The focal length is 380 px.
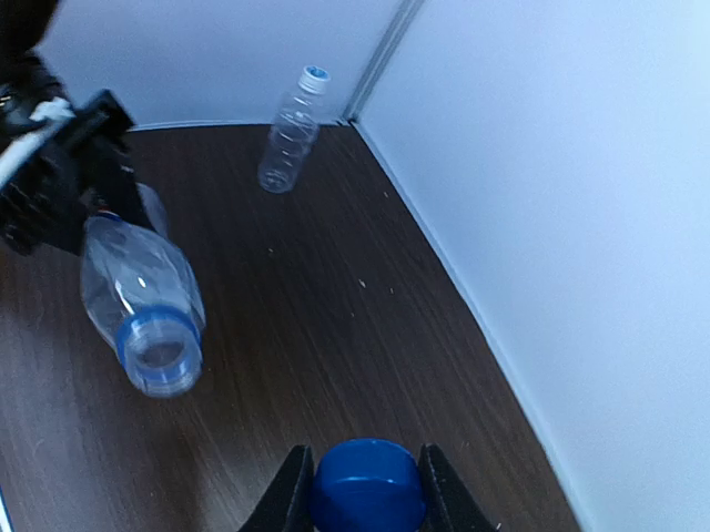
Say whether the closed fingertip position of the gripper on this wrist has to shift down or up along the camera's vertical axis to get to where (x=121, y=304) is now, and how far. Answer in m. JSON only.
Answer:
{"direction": "up", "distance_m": 0.040}

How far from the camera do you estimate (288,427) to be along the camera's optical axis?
390 mm

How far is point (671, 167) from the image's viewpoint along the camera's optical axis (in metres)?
0.35

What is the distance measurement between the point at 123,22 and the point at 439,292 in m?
0.66

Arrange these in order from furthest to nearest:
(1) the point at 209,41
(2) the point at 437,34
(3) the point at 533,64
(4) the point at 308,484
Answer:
(2) the point at 437,34 → (1) the point at 209,41 → (3) the point at 533,64 → (4) the point at 308,484

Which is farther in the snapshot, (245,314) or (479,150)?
(479,150)

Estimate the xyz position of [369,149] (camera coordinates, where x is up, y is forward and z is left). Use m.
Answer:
(0.236, 0.753, -0.019)

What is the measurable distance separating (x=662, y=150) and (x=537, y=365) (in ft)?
1.27

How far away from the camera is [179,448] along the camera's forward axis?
1.072 feet

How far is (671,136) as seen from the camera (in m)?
0.34

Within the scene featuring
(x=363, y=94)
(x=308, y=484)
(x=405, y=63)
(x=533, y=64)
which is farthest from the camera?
(x=363, y=94)

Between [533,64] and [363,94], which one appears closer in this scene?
[533,64]

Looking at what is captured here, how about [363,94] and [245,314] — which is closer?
[245,314]

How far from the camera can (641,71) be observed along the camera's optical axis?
13.49 inches

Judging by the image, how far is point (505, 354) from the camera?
1.932ft

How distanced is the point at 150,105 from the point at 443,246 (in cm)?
59.2

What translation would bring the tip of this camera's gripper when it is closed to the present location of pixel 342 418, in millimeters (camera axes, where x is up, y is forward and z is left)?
(-129, 329, 23)

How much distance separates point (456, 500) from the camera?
0.06 meters

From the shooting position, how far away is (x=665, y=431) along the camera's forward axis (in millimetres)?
386

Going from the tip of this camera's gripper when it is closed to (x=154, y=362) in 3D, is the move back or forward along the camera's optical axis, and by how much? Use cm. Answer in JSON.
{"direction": "forward", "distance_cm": 2.0}

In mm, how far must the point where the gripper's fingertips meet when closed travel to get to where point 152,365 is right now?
78

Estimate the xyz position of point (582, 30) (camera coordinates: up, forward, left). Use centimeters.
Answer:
(32.3, 38.8, -30.8)

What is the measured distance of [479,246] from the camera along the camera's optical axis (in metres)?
0.62

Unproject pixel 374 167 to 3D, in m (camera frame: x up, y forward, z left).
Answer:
(0.185, 0.714, -0.027)

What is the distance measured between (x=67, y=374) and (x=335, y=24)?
0.68 meters

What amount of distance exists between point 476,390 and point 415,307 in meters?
0.16

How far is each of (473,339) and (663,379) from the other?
1.015 feet
